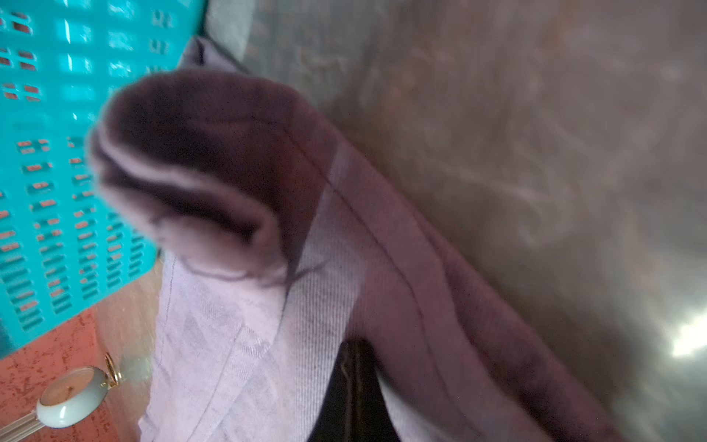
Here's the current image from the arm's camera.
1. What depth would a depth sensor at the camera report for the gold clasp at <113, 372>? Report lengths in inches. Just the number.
19.8
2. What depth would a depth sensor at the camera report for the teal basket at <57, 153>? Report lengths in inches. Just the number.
3.9
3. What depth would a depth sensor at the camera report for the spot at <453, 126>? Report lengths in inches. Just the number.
2.6
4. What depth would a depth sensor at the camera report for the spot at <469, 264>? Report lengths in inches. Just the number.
2.8
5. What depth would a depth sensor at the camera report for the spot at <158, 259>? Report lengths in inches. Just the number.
8.4
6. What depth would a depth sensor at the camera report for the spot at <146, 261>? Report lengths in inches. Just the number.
7.8
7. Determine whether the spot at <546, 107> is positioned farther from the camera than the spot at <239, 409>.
nope
